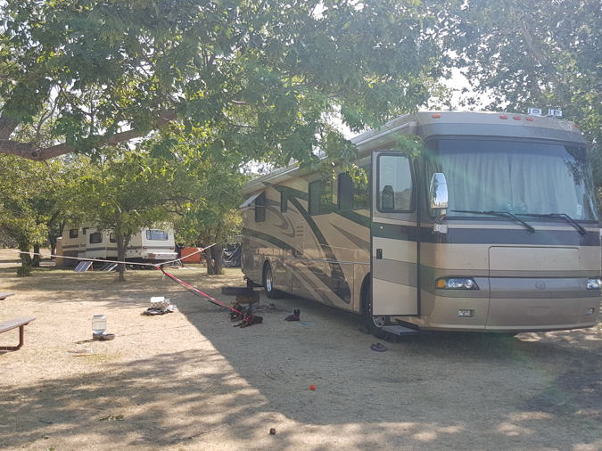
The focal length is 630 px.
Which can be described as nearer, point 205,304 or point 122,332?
point 122,332

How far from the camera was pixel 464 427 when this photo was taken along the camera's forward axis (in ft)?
16.1

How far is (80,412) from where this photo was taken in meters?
5.35

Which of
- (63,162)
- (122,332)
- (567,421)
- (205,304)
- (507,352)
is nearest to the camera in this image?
(567,421)

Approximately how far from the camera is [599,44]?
39.6ft

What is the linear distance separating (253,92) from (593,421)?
4657mm

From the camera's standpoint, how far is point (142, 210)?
21.1 m

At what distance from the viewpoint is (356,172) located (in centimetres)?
890

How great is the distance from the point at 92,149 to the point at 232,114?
6.58ft

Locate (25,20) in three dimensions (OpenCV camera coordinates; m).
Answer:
(-3.20, -2.38, 7.29)

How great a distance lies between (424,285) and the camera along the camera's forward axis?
7.58m

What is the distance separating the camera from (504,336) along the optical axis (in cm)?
945

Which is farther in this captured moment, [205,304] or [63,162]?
[63,162]

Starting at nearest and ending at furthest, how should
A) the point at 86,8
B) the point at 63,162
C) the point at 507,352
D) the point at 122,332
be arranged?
the point at 86,8 → the point at 507,352 → the point at 122,332 → the point at 63,162

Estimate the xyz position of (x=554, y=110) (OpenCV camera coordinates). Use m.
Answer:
(3.30, -1.49, 8.11)

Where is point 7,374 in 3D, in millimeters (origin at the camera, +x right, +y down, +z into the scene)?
(-3221, 1640, 6907)

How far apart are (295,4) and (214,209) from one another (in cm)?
1401

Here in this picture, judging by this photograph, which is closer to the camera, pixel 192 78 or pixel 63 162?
pixel 192 78

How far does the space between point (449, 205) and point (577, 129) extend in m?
2.22

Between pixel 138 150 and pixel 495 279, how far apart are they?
535cm

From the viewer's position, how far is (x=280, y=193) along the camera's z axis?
13.1 m

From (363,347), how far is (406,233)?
1765mm

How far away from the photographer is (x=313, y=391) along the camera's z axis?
6042 millimetres
